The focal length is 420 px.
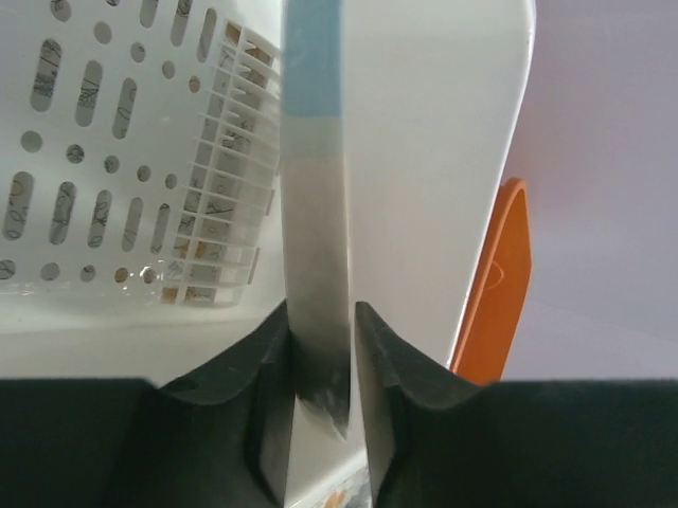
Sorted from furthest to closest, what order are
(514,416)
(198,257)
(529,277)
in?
(529,277) > (198,257) > (514,416)

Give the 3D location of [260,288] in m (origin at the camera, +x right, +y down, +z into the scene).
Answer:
(-0.056, 0.024, 0.329)

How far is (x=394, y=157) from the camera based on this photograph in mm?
271

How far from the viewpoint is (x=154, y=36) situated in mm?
205

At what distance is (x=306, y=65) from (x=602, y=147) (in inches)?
14.51

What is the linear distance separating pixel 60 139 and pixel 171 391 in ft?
0.551

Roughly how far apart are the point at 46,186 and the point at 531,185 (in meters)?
0.477

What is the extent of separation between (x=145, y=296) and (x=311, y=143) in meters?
0.189

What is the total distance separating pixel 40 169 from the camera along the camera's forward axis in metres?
0.183

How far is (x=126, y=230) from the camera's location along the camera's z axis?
22.4cm

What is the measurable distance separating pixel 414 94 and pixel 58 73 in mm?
196

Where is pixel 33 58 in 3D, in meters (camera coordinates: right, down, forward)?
(-0.122, -0.082, 0.168)

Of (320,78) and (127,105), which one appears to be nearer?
(320,78)

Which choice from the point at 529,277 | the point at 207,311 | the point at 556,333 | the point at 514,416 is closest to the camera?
the point at 514,416

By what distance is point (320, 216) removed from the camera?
10.4 centimetres

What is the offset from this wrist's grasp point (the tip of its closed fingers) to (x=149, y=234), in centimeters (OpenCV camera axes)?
(-10.2, -3.1, 8.6)

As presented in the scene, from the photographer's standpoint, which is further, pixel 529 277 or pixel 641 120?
pixel 529 277

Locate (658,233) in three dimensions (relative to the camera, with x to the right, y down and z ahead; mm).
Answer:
(376, -28, 471)

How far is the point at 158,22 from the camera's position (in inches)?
8.06

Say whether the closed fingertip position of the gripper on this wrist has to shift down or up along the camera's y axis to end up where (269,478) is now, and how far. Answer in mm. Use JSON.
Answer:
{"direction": "down", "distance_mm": 27}

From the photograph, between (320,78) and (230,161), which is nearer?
(320,78)

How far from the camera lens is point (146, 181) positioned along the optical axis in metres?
0.227

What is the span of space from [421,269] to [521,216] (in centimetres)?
22.7

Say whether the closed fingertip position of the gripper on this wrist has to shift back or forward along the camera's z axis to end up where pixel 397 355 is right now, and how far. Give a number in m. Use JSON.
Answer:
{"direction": "back", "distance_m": 0.058}

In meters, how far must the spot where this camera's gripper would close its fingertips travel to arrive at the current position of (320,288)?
0.042

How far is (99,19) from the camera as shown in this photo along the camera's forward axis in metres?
0.183

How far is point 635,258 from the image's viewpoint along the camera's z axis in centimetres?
55.8
